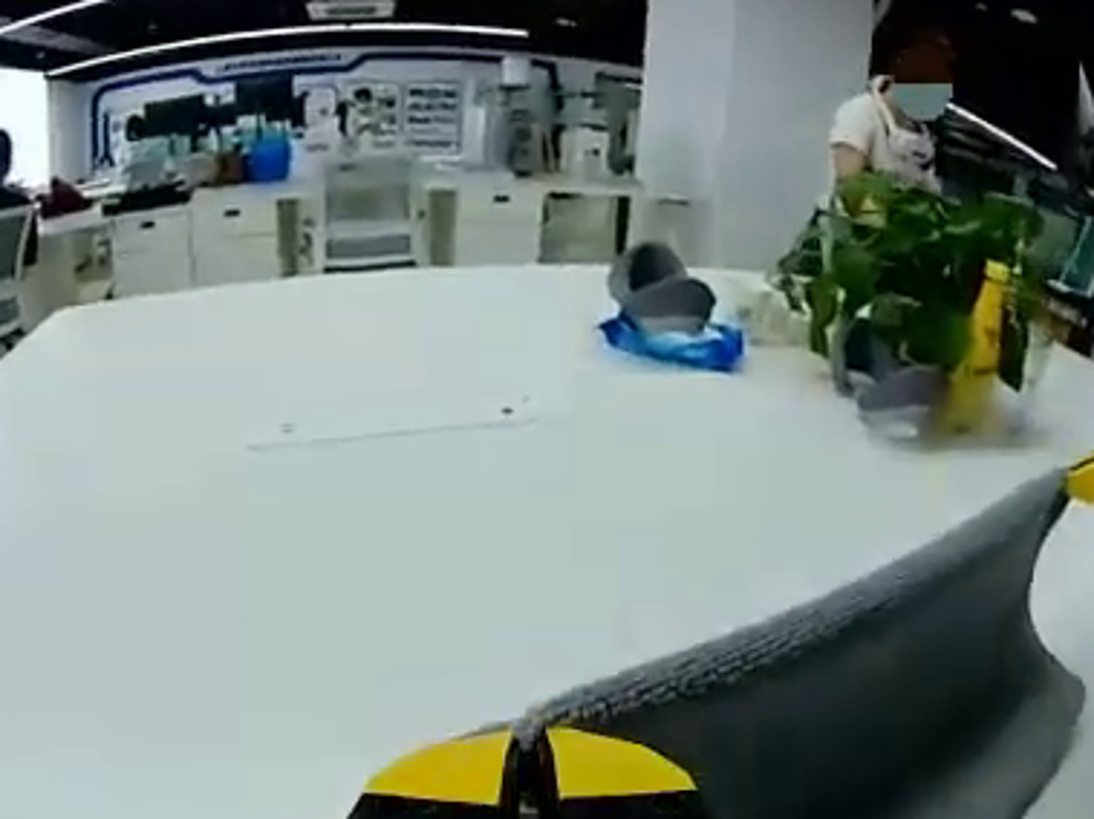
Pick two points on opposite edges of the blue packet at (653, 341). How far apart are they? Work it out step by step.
Actual span ~ 16.6 cm
Opposite edges: (606, 338), (741, 349)
Span in the image = sqrt((741 - 606)**2 + (349 - 338)**2) = 135 px
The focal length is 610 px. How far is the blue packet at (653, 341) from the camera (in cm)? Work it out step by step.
Distance from the camera = focal length * actual span / span in the image = 610 * 16.6 / 135 = 75.0 cm
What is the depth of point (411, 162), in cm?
259.8
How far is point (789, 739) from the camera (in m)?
0.160
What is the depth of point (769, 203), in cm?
307.2
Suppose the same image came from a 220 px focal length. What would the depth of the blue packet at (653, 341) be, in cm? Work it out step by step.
Distance from the camera = focal length * actual span / span in the image = 220 * 16.6 / 135 = 27.1 cm
